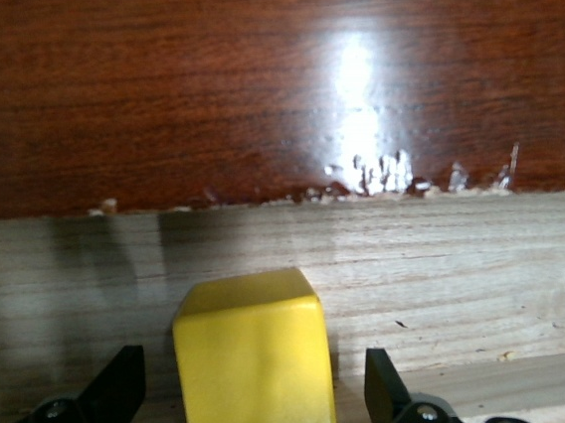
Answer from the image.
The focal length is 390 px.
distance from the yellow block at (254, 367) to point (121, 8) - 10.5 centimeters
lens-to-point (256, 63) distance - 8.2 centimeters
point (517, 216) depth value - 18.1 centimeters
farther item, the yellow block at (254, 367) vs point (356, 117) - The yellow block at (254, 367)
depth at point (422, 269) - 17.8 centimeters
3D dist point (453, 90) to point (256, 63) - 4.4 centimeters
